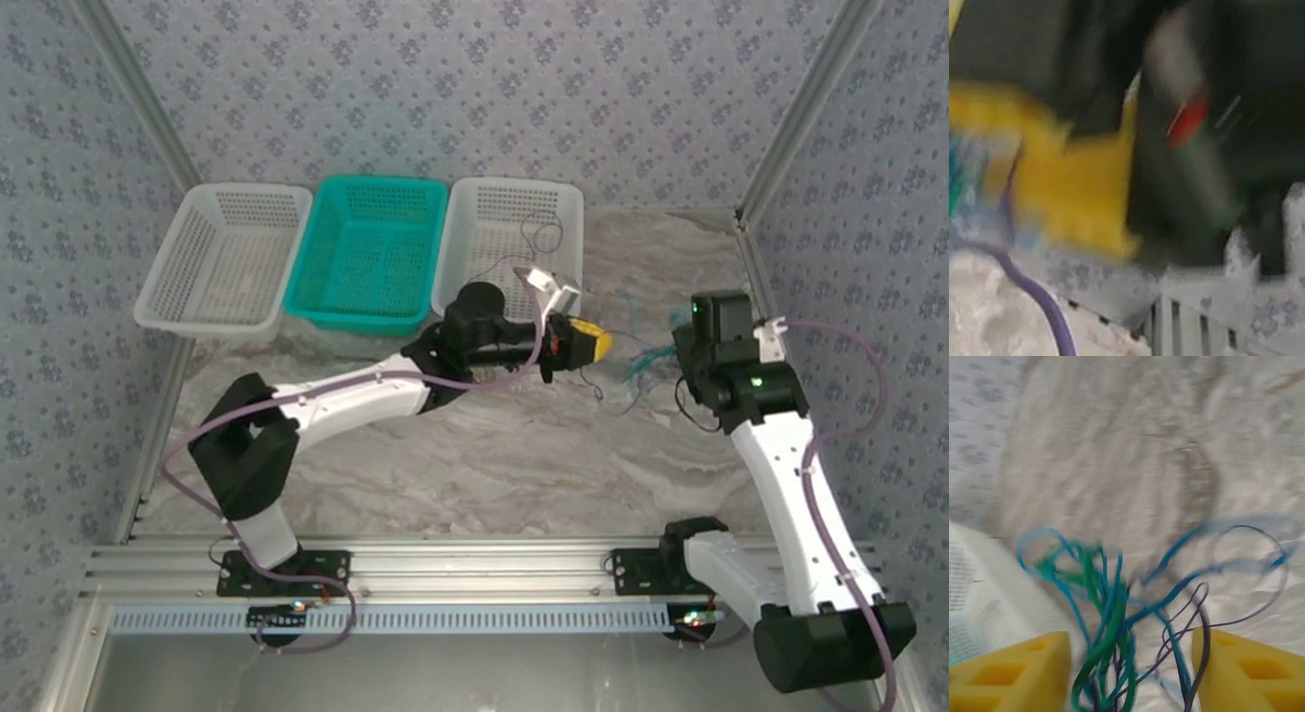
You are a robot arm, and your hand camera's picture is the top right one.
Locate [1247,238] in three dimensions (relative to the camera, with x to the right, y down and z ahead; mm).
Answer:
(32, 16, 200)

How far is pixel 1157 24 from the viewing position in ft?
0.547

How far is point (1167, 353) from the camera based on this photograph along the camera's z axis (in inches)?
23.26

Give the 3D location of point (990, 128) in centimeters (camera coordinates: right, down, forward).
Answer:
(-3.5, -1.3, 18.2)

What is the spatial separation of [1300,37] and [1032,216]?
4.00 inches

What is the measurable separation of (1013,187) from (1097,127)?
61 millimetres

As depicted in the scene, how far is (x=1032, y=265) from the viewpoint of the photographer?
632 mm

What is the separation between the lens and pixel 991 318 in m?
0.509

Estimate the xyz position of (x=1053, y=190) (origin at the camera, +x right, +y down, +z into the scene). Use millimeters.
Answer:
(-22, 4, 218)

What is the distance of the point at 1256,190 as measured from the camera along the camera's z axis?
0.185m

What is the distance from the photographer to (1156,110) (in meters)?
0.167

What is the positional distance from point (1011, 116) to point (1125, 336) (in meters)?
0.428

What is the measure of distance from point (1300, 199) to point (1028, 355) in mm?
253

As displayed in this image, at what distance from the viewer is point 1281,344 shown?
2.214ft

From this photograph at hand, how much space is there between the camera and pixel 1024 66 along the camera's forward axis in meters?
0.163

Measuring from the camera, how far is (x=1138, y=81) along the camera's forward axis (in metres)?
0.176
